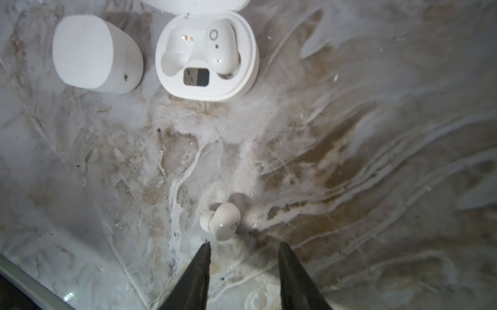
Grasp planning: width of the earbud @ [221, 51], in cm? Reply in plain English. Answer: The real width of the earbud @ [221, 51] is roughly 1.4 centimetres.
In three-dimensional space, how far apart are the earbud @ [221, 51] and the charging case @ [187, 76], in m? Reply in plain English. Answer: The estimated distance from the charging case @ [187, 76] to the earbud @ [221, 51] is 0.025 metres.
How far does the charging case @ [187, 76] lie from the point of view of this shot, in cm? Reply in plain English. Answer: The camera sees the charging case @ [187, 76] at a depth of 9.2 centimetres.
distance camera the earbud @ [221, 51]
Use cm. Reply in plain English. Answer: The earbud @ [221, 51] is at a depth of 7.9 centimetres.
